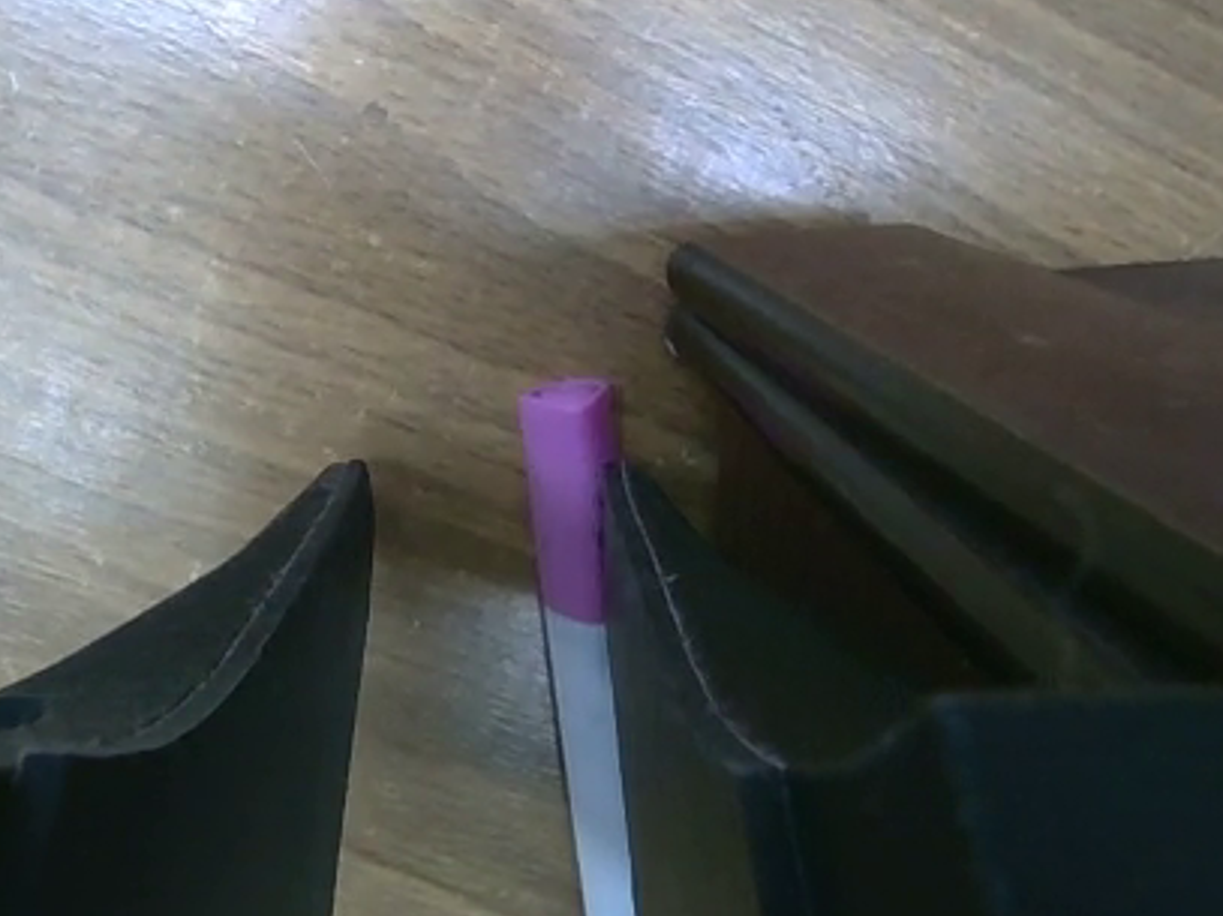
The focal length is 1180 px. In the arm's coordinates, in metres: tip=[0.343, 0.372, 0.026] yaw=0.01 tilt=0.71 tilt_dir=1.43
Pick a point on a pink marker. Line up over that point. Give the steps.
Pink marker: at (566, 415)
Spot straight below the gripper: (476, 474)
Gap right in the picture ≈ 0.011 m
Gap up in the picture ≈ 0.009 m
Picture right, in the arm's axes = (cos(yaw), sin(yaw)) = (cos(0.01), sin(0.01)) = (1.000, 0.010)
Picture up, in the arm's axes = (-sin(yaw), cos(yaw)) = (-0.010, 1.000)
Move = gap right · picture right + gap up · picture up = 0.011 · (1.000, 0.010) + 0.009 · (-0.010, 1.000) = (0.011, 0.009) m
Goal = tip + move = (0.343, 0.372) + (0.011, 0.009) = (0.354, 0.381) m
Length of the move = √(0.011² + 0.009²) = 0.014 m
Lined up already (within 0.02 m)? 0.014 < 0.02, so yes
